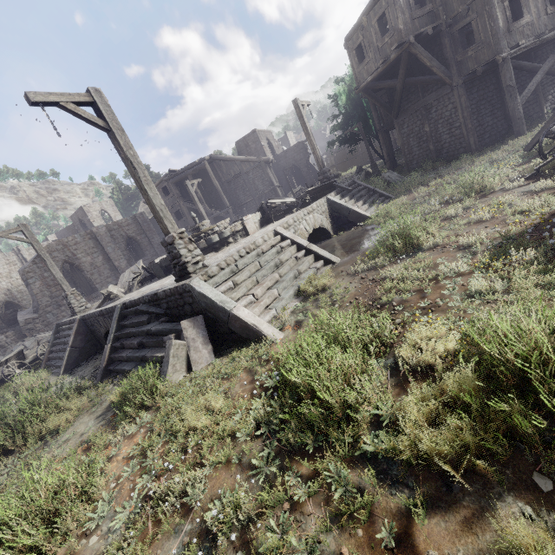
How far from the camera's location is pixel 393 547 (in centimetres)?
188

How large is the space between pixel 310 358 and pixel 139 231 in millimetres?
33771

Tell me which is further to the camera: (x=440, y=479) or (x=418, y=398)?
(x=418, y=398)

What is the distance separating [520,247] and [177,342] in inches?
254

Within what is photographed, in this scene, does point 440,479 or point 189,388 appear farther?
point 189,388

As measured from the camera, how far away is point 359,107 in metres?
29.2

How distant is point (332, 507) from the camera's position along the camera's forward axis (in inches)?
89.8

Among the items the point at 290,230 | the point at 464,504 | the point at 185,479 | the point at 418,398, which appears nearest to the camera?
the point at 464,504

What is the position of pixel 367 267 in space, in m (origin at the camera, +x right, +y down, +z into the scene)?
(2.20, -0.24, 6.81)

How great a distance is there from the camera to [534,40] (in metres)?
12.9

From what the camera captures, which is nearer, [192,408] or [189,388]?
[192,408]

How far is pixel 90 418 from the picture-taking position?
5891 millimetres

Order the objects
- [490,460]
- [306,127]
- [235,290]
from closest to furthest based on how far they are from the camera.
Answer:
[490,460]
[235,290]
[306,127]

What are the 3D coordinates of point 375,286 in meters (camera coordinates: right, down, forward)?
(2.00, 0.18, 5.64)

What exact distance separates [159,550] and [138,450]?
5.73 ft

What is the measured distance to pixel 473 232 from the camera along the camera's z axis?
5973 mm

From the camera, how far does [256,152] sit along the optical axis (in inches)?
1670

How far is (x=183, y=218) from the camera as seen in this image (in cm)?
3092

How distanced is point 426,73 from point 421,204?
11.3m

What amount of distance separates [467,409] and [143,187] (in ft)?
24.2

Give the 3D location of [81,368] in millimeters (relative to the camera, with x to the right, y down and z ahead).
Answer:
(-7233, 3337, 10219)

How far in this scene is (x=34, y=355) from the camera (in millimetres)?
14648

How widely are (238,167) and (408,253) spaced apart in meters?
27.4
